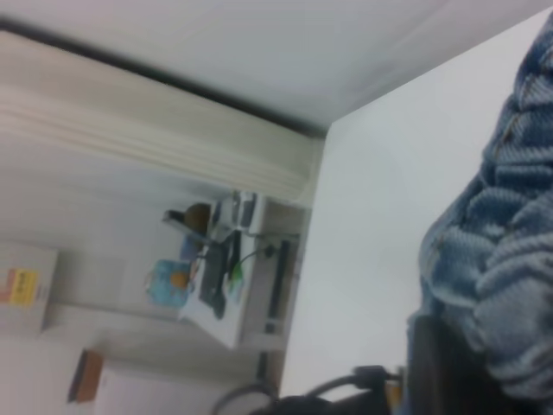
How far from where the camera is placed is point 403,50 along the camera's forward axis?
0.713 meters

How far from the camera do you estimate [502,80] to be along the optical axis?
531 mm

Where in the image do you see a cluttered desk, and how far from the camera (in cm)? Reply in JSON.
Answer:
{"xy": [225, 277], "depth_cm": 184.4}

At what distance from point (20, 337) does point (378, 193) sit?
272.3cm

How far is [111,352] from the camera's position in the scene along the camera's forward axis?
3.008 metres

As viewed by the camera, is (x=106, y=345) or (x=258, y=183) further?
(x=106, y=345)

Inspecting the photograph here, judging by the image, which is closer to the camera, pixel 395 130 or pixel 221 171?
pixel 395 130

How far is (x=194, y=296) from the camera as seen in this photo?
234.7 centimetres

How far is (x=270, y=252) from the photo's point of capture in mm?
1647

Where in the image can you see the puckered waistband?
(510, 251)

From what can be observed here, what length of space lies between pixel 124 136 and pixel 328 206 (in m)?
0.365

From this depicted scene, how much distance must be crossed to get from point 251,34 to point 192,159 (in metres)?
0.286

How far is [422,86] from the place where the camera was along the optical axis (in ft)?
2.216

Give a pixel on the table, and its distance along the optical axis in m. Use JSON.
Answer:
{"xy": [371, 225], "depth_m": 0.710}

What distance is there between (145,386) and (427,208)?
100.37 inches

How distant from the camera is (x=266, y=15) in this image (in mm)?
682

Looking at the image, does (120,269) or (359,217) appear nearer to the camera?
(359,217)

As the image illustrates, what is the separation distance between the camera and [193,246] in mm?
2563

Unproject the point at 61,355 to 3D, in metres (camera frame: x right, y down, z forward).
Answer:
(-1.156, 0.793, 2.924)

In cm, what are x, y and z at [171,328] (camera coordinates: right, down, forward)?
(-58.5, 68.4, 308.1)
